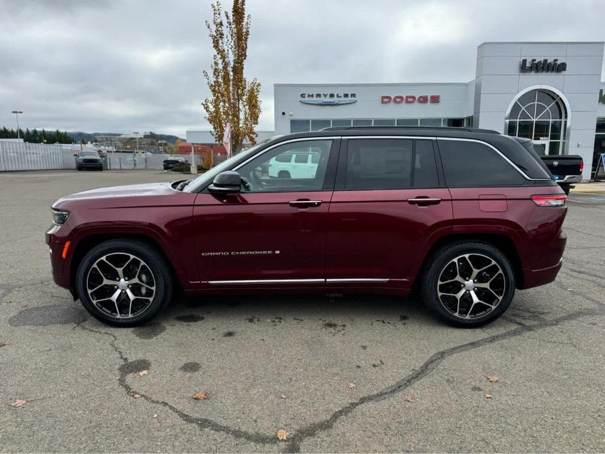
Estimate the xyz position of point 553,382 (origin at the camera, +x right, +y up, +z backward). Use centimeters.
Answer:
(181, -112, -301)

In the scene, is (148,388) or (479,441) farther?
(148,388)

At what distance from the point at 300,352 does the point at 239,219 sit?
126 centimetres

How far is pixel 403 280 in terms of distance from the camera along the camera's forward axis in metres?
3.89

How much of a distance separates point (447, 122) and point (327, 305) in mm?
25143

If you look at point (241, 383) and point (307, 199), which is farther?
point (307, 199)

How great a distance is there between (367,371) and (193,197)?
6.90 feet

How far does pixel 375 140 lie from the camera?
3.91 m

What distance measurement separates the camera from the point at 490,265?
384cm

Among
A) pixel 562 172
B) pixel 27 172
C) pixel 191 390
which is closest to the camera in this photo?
pixel 191 390

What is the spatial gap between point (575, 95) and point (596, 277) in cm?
2329

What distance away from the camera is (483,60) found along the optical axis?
76.9ft

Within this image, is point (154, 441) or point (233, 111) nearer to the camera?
point (154, 441)

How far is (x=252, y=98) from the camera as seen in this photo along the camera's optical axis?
802 inches

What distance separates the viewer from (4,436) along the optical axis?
7.95ft

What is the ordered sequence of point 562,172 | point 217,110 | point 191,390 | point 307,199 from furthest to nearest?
point 217,110 > point 562,172 > point 307,199 > point 191,390

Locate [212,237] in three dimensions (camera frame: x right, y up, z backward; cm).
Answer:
(-81, -9, -374)

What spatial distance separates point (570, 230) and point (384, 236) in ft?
23.2

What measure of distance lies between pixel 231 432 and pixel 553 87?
27390 mm

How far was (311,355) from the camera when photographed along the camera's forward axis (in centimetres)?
340

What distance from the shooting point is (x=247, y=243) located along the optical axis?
3750 millimetres

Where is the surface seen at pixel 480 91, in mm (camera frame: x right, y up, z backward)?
(10172, 7723, -23844)

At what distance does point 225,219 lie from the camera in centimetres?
372
